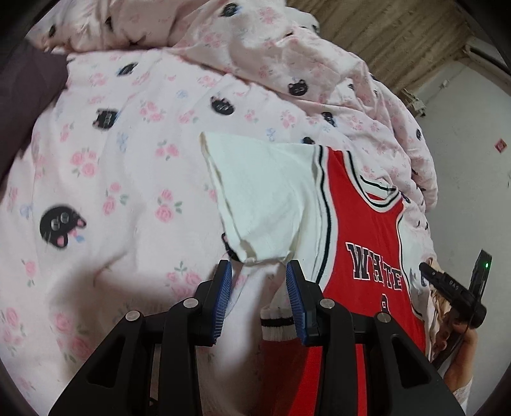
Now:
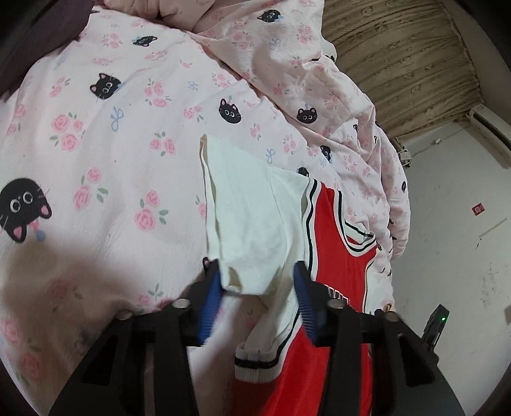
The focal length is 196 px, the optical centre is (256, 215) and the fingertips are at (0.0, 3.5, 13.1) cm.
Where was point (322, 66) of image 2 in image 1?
[295, 39]
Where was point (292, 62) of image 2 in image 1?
[265, 45]
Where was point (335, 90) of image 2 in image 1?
[317, 57]
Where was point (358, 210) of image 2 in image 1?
[376, 166]
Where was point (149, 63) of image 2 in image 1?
[138, 88]
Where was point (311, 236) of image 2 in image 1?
[327, 198]
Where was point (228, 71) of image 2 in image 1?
[211, 71]
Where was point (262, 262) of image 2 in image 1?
[277, 229]
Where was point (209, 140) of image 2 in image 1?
[208, 136]
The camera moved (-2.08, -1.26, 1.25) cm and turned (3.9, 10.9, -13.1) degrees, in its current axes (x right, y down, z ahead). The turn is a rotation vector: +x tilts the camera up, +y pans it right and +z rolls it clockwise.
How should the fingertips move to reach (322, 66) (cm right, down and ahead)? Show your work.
Same point in image 1: (295, 39)
Lens distortion: too large to triangulate
Depth by eye ≈ 20.1 cm
Right of the camera ≈ 9.1 cm
Down from the camera ≈ -20.6 cm
From the fingertips = (right, down, depth) - fingertips = (9.1, -20.6, 20.1) - (0.0, 3.5, 13.1) = (9.1, -24.1, 7.0) cm
Between the fingers? no
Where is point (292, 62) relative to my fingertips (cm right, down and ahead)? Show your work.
Same point in image 1: (265, 45)
Lens distortion: too large to triangulate
Depth by eye ≈ 18.7 cm
Right of the camera ≈ 4.5 cm
Down from the camera ≈ -19.0 cm
From the fingertips = (right, down, depth) - fingertips = (4.5, -19.0, 18.7) - (0.0, 3.5, 13.1) = (4.5, -22.5, 5.6) cm
Between the fingers? no
